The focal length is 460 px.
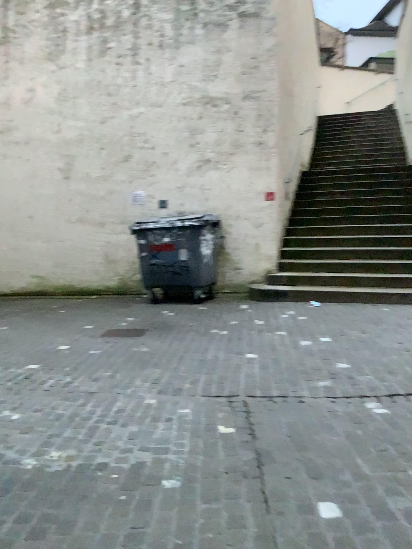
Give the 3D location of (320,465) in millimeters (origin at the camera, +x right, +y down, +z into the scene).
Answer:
(606, 1042, 2420)

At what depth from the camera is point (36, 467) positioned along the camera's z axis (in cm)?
251

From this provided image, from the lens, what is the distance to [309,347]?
4.57 m

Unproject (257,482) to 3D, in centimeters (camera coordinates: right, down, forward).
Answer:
(26, 106, 226)

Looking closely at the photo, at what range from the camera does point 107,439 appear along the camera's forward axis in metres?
2.84

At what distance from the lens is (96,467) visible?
2.49 m

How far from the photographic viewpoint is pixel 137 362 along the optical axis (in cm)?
444

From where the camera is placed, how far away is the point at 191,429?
295cm

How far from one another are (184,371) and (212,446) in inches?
58.2

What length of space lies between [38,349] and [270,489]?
3.49m

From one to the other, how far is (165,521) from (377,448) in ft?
4.35

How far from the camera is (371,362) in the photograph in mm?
4105

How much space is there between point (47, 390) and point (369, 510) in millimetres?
2696

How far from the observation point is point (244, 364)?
4.23 metres

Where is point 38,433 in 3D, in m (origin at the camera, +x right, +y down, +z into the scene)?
(-1.08, 1.07, 2.96)

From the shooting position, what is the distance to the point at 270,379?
12.6ft
